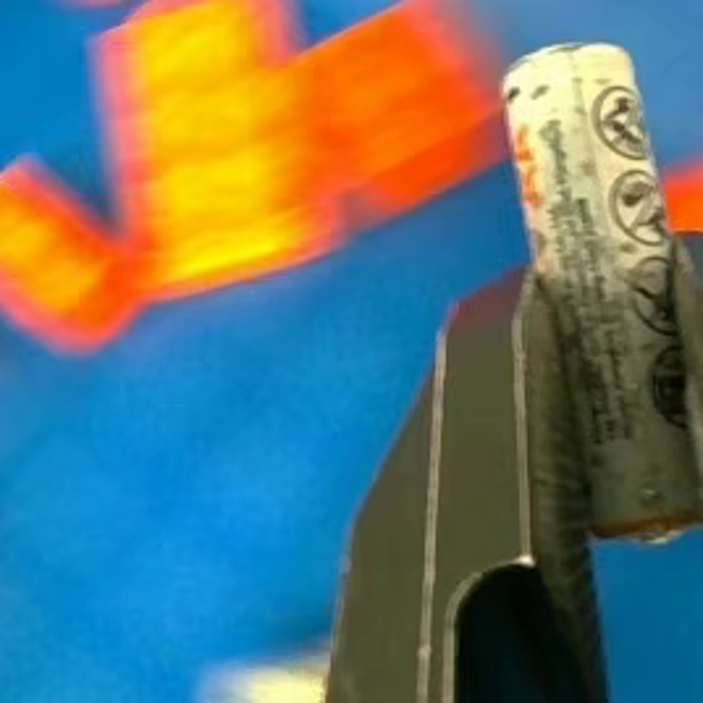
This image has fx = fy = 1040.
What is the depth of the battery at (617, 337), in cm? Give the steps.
Real size: about 4.9 cm
Edge pixels: (564, 44), (654, 537)
Size in pixels = sqrt((654 - 564)^2 + (537 - 44)^2) = 501 px
Distance from the camera = focal length * real size / size in pixels = 1040 * 4.9 / 501 = 10.2 cm
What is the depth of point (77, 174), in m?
0.21
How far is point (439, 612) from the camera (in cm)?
6.1
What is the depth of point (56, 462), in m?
0.19
